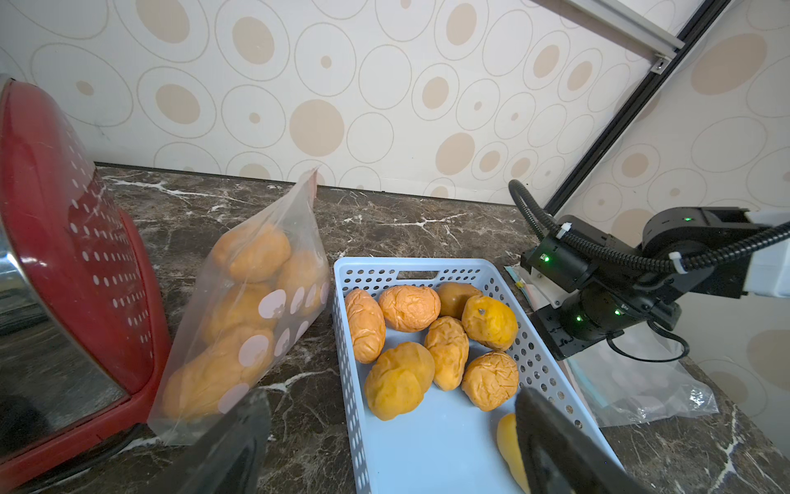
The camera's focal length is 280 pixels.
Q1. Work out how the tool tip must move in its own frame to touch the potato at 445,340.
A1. right: 6.8 centimeters / down: 16.9 centimeters / forward: 19.8 centimeters

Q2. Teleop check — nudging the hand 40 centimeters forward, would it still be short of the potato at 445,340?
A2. no

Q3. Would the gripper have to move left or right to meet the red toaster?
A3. left

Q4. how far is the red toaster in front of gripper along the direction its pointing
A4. 6.5 centimeters

